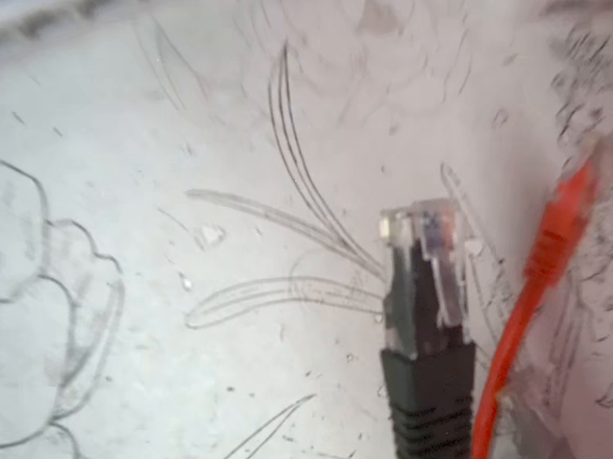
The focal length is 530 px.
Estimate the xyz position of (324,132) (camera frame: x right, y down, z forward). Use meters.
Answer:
(0.006, -0.026, 0.155)

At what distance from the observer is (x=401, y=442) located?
0.280 feet

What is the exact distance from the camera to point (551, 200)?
0.147 meters

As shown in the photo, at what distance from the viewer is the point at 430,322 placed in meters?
0.079

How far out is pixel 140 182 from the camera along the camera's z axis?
0.162 metres

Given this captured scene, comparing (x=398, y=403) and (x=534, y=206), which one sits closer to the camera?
(x=398, y=403)

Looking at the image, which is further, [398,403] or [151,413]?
[151,413]

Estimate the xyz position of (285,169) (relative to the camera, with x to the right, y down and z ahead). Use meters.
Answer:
(-0.004, -0.016, 0.157)

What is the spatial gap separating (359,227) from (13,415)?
0.102 metres

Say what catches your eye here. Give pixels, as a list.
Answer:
- orange cable (556, 233)

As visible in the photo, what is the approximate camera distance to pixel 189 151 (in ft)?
0.525

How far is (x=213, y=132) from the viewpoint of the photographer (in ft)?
0.522

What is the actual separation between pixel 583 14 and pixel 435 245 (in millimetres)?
115

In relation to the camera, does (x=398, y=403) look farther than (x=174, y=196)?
No

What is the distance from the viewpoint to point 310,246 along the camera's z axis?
0.156 meters

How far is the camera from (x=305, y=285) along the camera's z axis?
0.513 feet

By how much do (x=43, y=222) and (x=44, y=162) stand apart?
0.60 inches

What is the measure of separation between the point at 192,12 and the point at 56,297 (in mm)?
82
